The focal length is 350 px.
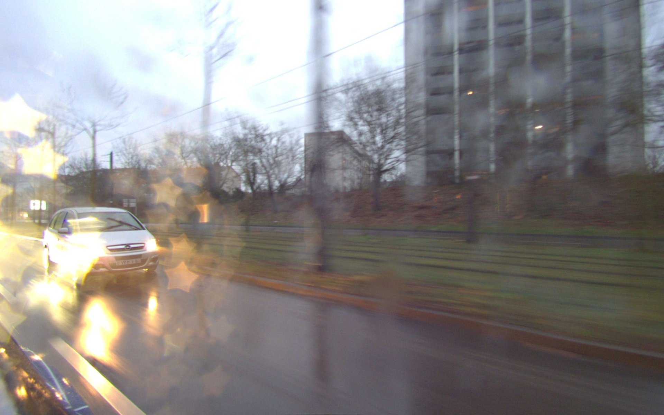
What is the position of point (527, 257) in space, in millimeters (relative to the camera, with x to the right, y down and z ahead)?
(5576, 1391, 9607)

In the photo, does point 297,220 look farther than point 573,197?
Yes

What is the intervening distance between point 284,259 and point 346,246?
4.25 m

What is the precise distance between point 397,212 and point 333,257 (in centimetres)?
2008

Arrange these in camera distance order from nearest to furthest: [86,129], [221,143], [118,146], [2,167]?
[86,129] < [2,167] < [118,146] < [221,143]

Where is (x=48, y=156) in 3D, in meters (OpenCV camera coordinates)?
(-18.06, -3.13, 22.40)

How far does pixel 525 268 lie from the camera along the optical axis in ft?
25.0

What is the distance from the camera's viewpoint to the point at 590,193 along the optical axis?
22311 millimetres

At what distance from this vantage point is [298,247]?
1280 cm

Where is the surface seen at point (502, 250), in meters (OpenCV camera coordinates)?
(5.79, 1.43, 11.39)

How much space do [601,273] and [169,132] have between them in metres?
30.7

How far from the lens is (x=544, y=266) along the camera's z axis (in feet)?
26.6

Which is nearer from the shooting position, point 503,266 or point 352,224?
point 503,266

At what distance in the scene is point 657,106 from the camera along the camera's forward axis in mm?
3811

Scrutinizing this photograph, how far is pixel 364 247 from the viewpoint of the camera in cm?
1314

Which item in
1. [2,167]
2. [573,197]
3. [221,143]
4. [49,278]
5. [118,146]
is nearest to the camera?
[49,278]

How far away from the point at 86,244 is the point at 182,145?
24425mm

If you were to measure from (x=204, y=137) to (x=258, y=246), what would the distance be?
188 inches

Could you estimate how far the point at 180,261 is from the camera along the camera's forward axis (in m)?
9.41

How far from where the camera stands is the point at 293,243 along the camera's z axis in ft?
47.5

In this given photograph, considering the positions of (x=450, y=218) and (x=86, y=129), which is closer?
(x=86, y=129)

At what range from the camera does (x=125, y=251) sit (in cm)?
845

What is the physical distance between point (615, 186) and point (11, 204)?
45538 millimetres
